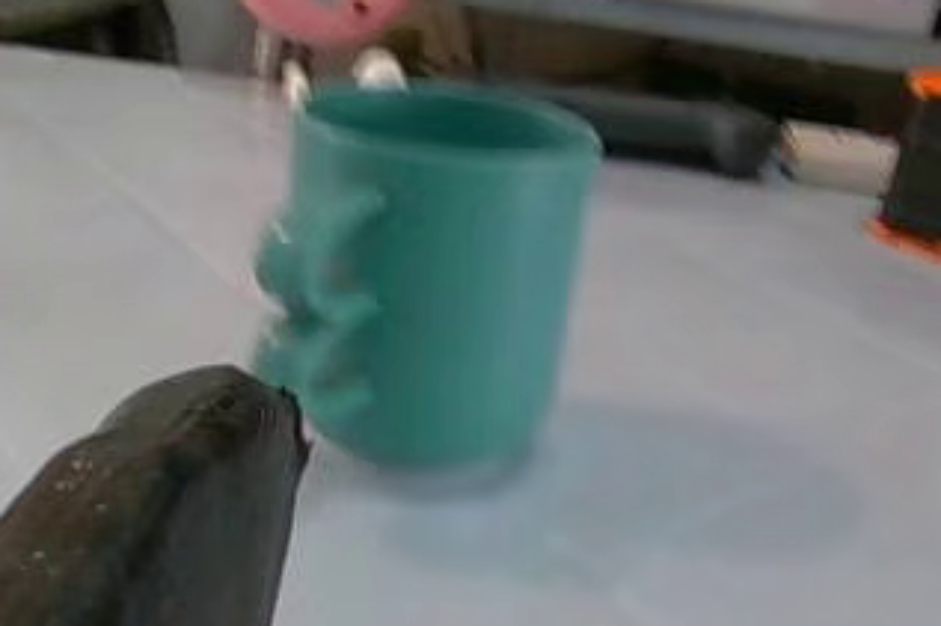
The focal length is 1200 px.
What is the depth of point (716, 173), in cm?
71.1
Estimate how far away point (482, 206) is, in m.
0.29
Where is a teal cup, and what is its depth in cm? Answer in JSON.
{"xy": [420, 259], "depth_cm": 29.3}
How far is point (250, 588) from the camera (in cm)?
9.0
